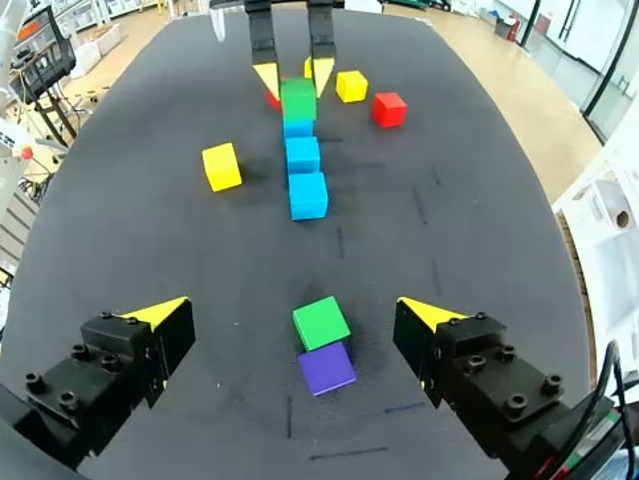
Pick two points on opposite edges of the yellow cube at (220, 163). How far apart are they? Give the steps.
Actual size ~ 4.0 cm
Opposite edges: (216, 147), (227, 187)
Apparent size = sqrt((227 - 216)**2 + (187 - 147)**2) = 41 px
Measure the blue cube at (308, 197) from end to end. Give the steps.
Actual size ~ 3.8 cm
Opposite edges: (307, 174), (310, 218)
Apparent size = sqrt((310 - 307)**2 + (218 - 174)**2) = 44 px
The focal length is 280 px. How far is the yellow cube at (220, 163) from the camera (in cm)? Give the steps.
Depth = focal length * actual size / apparent size = 280 * 4.0 / 41 = 27.3 cm
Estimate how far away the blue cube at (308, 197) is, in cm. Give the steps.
Depth = focal length * actual size / apparent size = 280 * 3.8 / 44 = 24.2 cm
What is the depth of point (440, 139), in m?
0.318
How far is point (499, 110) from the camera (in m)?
0.370
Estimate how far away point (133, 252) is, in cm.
22.7
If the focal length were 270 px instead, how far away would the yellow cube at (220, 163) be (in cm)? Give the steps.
Depth = focal length * actual size / apparent size = 270 * 4.0 / 41 = 26.3 cm
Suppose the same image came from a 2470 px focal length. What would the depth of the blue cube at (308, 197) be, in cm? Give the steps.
Depth = focal length * actual size / apparent size = 2470 * 3.8 / 44 = 213.3 cm
